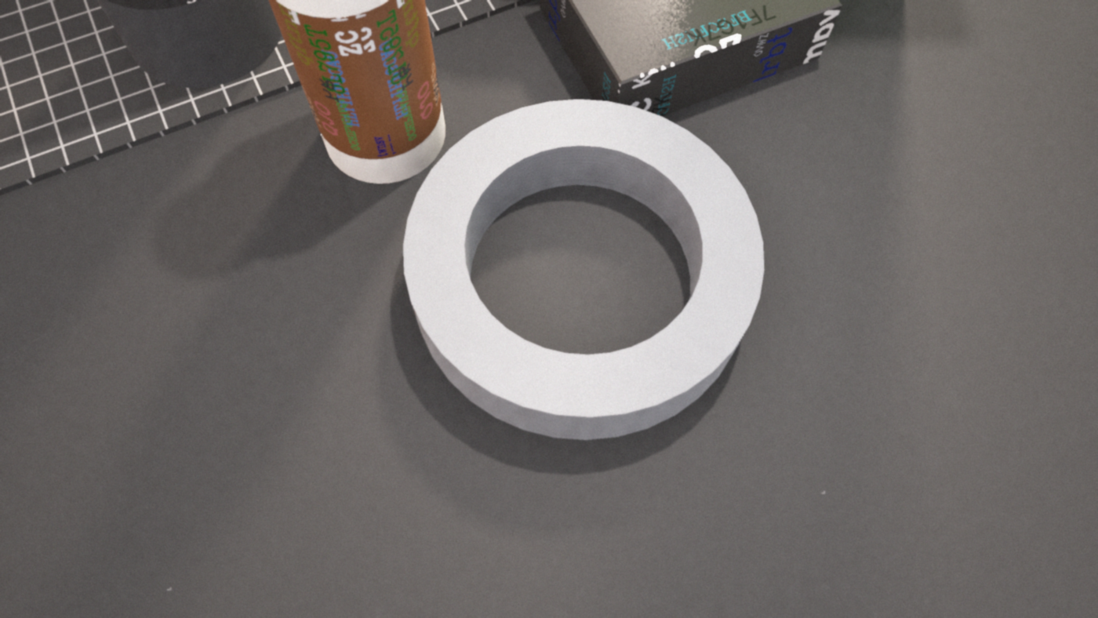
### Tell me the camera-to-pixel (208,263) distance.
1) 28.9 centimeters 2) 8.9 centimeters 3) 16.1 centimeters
1

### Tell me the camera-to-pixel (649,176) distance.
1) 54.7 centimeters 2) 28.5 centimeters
2

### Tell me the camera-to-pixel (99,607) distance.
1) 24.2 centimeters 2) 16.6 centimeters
1

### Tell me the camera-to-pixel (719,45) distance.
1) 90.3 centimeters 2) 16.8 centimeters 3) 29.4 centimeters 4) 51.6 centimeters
3

